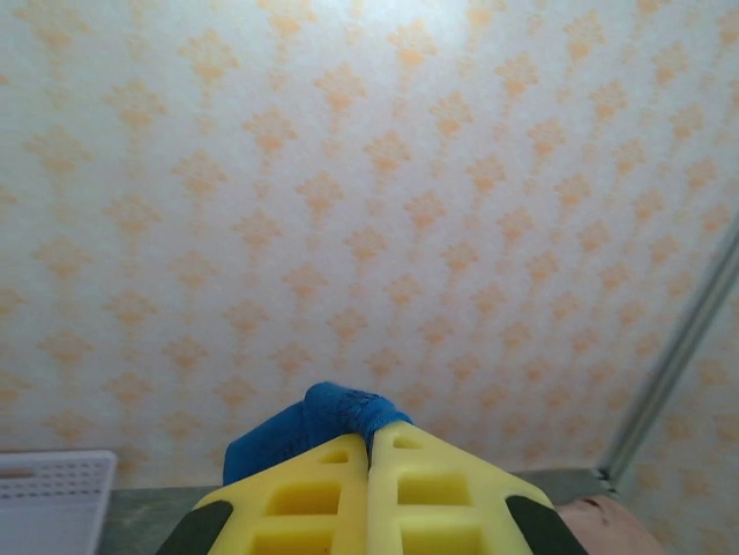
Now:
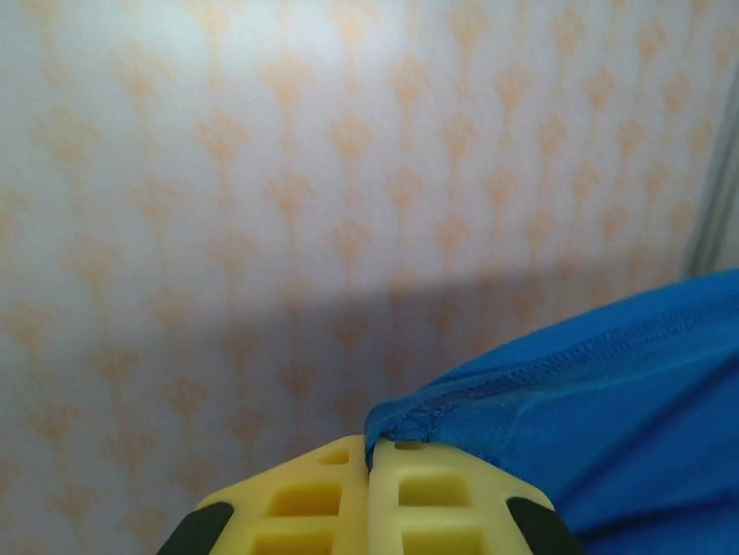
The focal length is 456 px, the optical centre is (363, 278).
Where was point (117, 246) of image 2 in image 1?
[165, 104]
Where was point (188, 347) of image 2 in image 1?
[209, 226]
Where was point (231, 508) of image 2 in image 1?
on the gripper
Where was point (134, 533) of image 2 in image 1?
[117, 400]
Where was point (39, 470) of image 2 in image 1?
[43, 311]
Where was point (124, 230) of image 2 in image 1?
[175, 89]
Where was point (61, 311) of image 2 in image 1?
[98, 155]
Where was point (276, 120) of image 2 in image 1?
[346, 15]
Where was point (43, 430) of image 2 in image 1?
[54, 272]
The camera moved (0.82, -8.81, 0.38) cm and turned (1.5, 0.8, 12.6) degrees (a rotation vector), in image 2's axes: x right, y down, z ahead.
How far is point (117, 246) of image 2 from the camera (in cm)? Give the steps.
Match in image 1: (165, 104)
Lens distortion: small
Without the rotation = (165, 104) rotated by (-1.5, -0.8, -12.6) degrees = (127, 164)
Disparity in y = 164 - 246 = -82 px
Pixels from centre = 164 - 278 = -114 px
Depth = (focal length · move down - pixels from centre · move ahead) / disparity = (456 · (-8.81) - (-114) · 0.38) / (-82) = (-4017.36 - (-43.32)) / (-82) = -3974.04 / (-82) = 48.5 cm
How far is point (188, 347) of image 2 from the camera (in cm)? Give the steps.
Match in image 1: (209, 226)
Lens distortion: small
Without the rotation = (209, 226) rotated by (-1.5, -0.8, -12.6) degrees = (196, 273)
Disparity in y = 273 - 347 = -74 px
Pixels from centre = 273 - 278 = -5 px
Depth = (focal length · move down - pixels from centre · move ahead) / disparity = (456 · (-8.81) - (-5) · 0.38) / (-74) = (-4017.36 - (-1.9)) / (-74) = -4015.46 / (-74) = 54.3 cm
